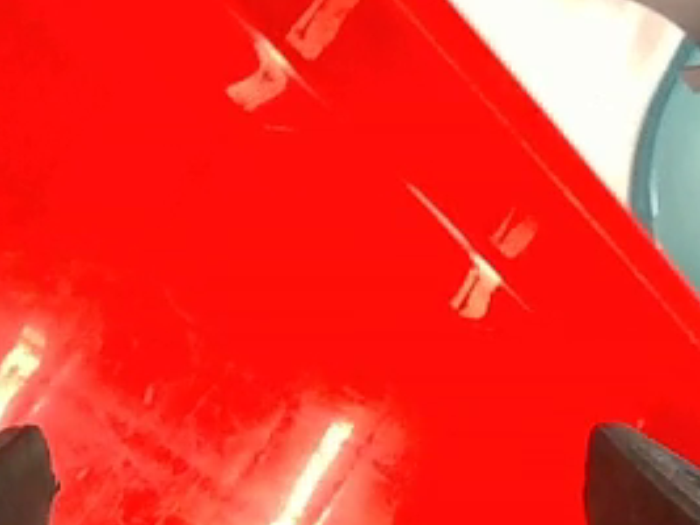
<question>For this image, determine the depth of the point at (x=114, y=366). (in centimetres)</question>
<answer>32.1 centimetres.</answer>
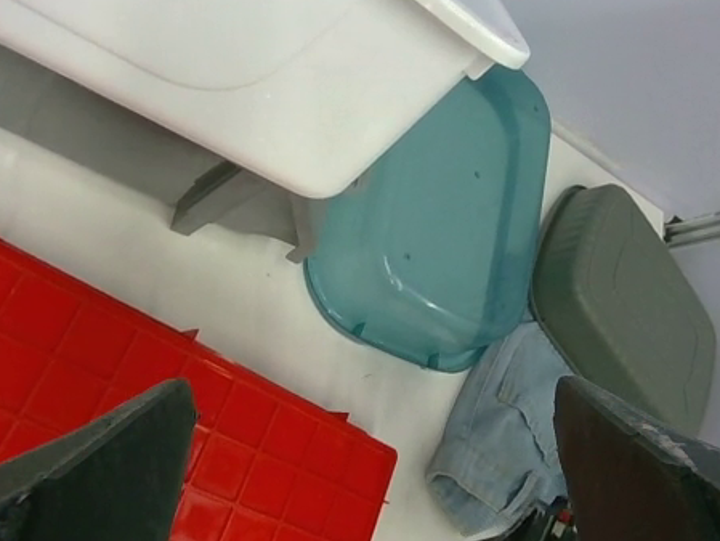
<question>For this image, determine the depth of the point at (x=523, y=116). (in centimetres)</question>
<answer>69.9 centimetres.</answer>
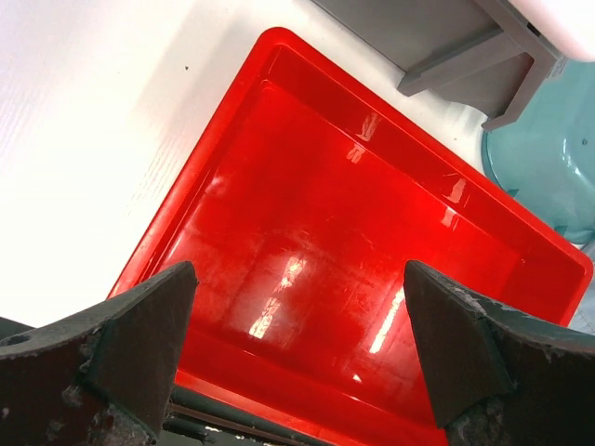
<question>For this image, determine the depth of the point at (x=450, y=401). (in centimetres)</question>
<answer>10.4 centimetres.</answer>
